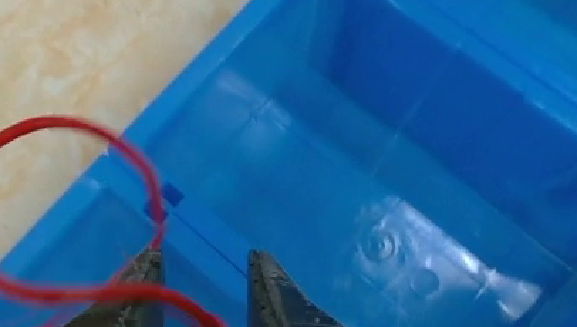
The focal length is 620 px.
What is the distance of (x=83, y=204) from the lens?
0.26 meters

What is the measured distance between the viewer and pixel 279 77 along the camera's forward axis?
14.75 inches

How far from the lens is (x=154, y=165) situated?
0.30 meters

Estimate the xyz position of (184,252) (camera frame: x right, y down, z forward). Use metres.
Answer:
(-0.045, 0.038, 0.257)

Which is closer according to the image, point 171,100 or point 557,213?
point 171,100

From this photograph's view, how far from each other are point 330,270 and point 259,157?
3.23 inches

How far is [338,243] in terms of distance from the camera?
374 millimetres

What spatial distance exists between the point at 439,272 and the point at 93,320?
1.005ft

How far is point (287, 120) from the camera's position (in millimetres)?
395

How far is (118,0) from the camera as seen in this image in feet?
1.37

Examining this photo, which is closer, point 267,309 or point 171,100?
point 267,309

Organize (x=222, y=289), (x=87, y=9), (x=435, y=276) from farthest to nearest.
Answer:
1. (x=87, y=9)
2. (x=435, y=276)
3. (x=222, y=289)

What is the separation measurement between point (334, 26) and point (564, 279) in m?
0.20

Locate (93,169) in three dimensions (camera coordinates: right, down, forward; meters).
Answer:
(-0.087, 0.003, 0.265)

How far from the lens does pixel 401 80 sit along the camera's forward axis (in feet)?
1.14

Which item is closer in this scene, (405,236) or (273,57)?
(273,57)

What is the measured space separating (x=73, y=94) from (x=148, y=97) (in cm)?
5.1

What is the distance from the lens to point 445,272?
1.226 ft

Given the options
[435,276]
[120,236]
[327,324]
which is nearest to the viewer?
[327,324]

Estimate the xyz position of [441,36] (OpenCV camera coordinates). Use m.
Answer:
(0.069, -0.058, 0.296)

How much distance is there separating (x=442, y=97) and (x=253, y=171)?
0.12 metres

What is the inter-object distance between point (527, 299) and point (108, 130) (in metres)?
0.27

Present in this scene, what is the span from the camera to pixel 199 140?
12.93 inches
